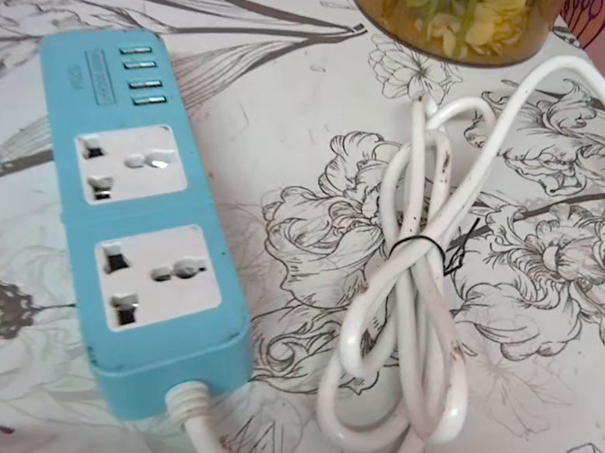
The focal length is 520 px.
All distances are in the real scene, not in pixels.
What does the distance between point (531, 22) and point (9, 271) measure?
0.982 ft

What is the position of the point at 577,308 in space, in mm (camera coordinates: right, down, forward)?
(129, 35, 225)

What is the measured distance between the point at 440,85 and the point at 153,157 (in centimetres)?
17.8

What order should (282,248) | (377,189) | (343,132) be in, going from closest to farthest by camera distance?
(282,248) → (377,189) → (343,132)

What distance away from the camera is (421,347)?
0.199 meters

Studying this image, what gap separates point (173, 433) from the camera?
0.184m

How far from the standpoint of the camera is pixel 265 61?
1.034 feet

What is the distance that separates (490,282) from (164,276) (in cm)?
13.8

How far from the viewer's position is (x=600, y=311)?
22.4 cm

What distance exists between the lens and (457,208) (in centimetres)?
21.9

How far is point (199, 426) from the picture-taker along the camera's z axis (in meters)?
0.172

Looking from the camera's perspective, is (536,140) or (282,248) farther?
(536,140)

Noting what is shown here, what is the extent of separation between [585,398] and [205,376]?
151 millimetres

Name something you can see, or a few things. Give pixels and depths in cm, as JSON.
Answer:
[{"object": "table", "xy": [301, 102], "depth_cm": 29.7}, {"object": "blue power strip", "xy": [148, 222], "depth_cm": 20.0}]

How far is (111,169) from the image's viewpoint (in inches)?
8.46

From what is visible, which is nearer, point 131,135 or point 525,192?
point 131,135

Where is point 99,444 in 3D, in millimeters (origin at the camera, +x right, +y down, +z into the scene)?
(-65, 67, 182)

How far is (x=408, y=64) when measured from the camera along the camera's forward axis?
0.327 m
